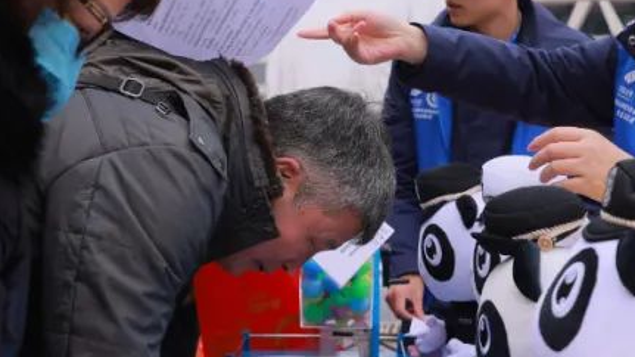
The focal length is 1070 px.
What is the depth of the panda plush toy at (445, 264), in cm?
228.3
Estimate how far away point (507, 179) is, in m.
2.07
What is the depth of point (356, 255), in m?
2.35
